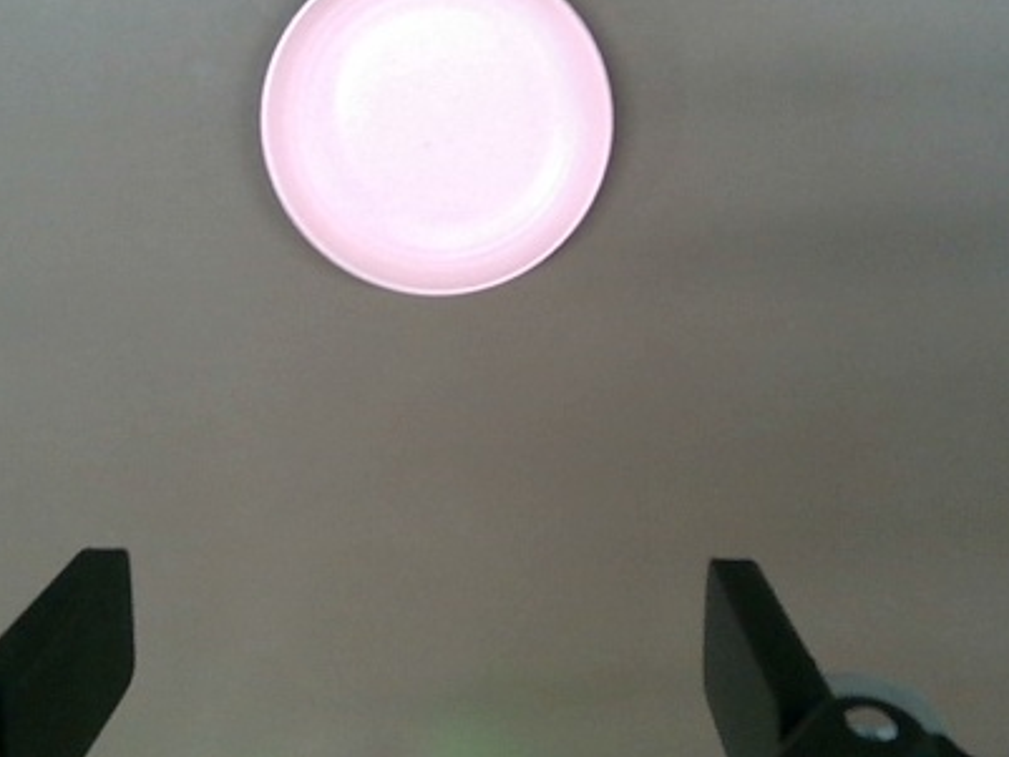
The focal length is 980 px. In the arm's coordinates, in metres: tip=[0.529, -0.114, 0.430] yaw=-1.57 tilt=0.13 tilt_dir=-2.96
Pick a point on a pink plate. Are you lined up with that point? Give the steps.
Pink plate: at (436, 104)
Spot straight below the gripper: (446, 199)
Gap right in the image: about -0.004 m
Gap up in the image: about 0.056 m
Image right, in the arm's axes = (cos(yaw), sin(yaw)) = (cos(-1.57), sin(-1.57)) = (0.001, -1.000)
Image up, in the arm's axes = (-sin(yaw), cos(yaw)) = (1.000, 0.001)
Move = gap right * image right + gap up * image up = -0.004 * (0.001, -1.000) + 0.056 * (1.000, 0.001) = (0.056, 0.004) m
Goal = tip + move = (0.529, -0.114) + (0.056, 0.004) = (0.585, -0.110) m
Length of the move = sqrt(0.056^2 + 0.004^2) = 0.056 m
Lined up (within 0.02 m)? 0.056 >= 0.02, so no
